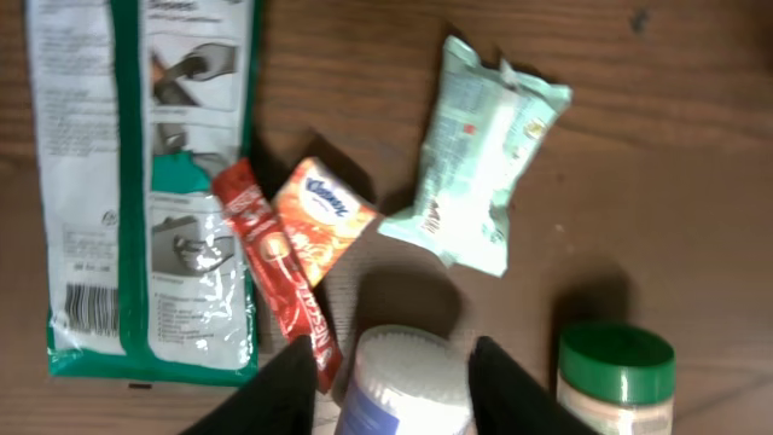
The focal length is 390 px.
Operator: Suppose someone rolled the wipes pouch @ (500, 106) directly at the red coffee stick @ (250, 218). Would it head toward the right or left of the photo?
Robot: Left.
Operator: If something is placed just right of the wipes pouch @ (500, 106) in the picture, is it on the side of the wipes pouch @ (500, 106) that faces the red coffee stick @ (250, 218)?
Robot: No.
